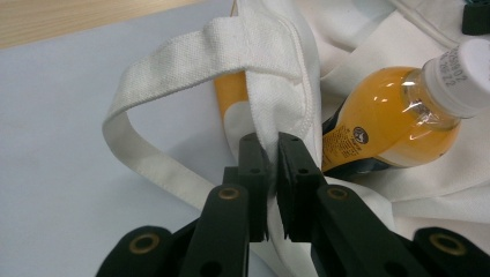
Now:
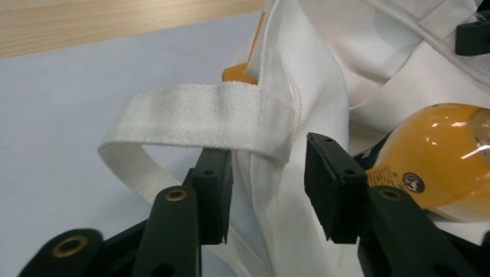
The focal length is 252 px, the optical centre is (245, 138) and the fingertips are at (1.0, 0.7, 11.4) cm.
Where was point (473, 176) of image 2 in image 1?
[403, 125]
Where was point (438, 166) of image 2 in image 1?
[378, 120]
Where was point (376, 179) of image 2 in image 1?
[337, 137]
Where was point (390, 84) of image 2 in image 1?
[356, 53]
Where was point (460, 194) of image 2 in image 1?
[394, 141]
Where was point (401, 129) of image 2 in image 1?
[353, 93]
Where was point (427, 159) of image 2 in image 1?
[369, 115]
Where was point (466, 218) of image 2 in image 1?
[404, 163]
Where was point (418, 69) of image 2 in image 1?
[384, 37]
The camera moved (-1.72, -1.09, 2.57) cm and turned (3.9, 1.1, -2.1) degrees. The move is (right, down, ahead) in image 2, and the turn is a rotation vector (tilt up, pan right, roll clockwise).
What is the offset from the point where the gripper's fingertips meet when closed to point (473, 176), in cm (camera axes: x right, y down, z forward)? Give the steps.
Same point in image 1: (403, 125)
Lens distortion: small
Corrected for the turn = (403, 125) rotated by (-3.9, -1.1, 2.1) degrees = (396, 148)
Shift in x = 396 − 473 = -77 px
Pixels from centre = 396 − 245 = 151 px
Depth = (focal length × move right − pixels from centre × move ahead) / shift = (252 × (-1.72) − 151 × 2.57) / (-77) = (-433.44 − 388.07) / (-77) = -821.51 / (-77) = 10.7 cm
Right of the camera = (x − centre x) × depth / focal length = (473 − 245) × 10.7 / 252 = 9.7 cm
Down from the camera = (y − centre y) × depth / focal length = (176 − 138) × 10.7 / 252 = 1.6 cm
Offset = (right, down, depth) − fingertips = (9.7, 1.6, 10.7) − (1.0, 0.7, 11.4) = (8.7, 0.9, -0.7) cm
Between the fingers? no
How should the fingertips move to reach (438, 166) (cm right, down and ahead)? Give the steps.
Same point in image 1: (378, 120)
Lens distortion: small
Corrected for the turn = (378, 120) rotated by (-3.9, -1.1, 2.1) degrees = (372, 142)
Shift in x = 372 − 438 = -66 px
Pixels from centre = 372 − 245 = 127 px
Depth = (focal length × move right − pixels from centre × move ahead) / shift = (252 × (-1.72) − 127 × 2.57) / (-66) = (-433.44 − 326.39) / (-66) = -759.83 / (-66) = 11.5 cm
Right of the camera = (x − centre x) × depth / focal length = (438 − 245) × 11.5 / 252 = 8.8 cm
Down from the camera = (y − centre y) × depth / focal length = (166 − 138) × 11.5 / 252 = 1.3 cm
Offset = (right, down, depth) − fingertips = (8.8, 1.3, 11.5) − (1.0, 0.7, 11.4) = (7.8, 0.6, 0.1) cm
Between the fingers? no
